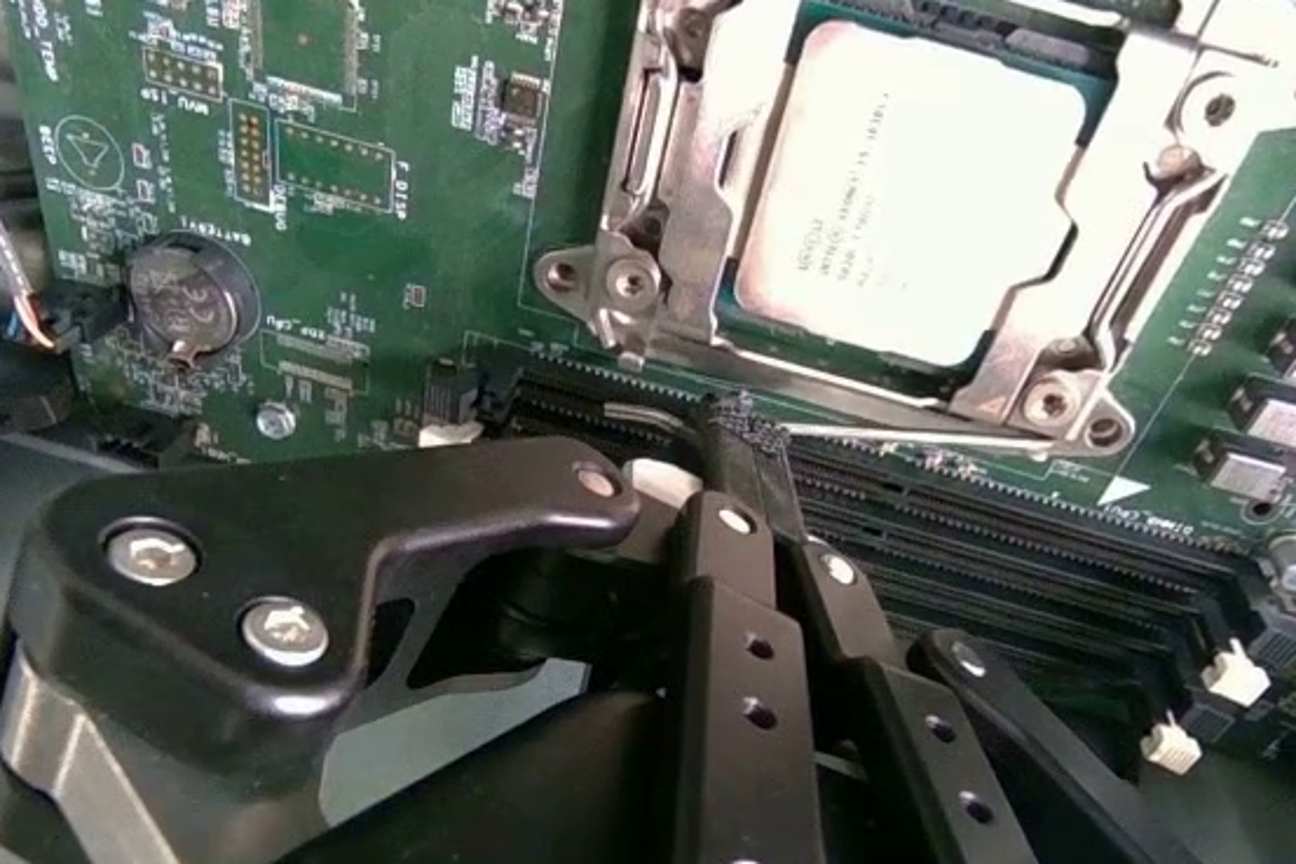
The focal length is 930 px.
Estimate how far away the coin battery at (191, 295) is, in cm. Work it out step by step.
Real size ≈ 2.2 cm
Edges: (172, 232), (209, 353)
Apparent size = √((209 − 172)² + (353 − 232)²) = 127 px
Depth = focal length × real size ÷ apparent size = 930 × 2.2 ÷ 127 = 16.1 cm
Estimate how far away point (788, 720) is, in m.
0.085
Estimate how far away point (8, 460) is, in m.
0.186
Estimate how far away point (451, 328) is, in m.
0.167
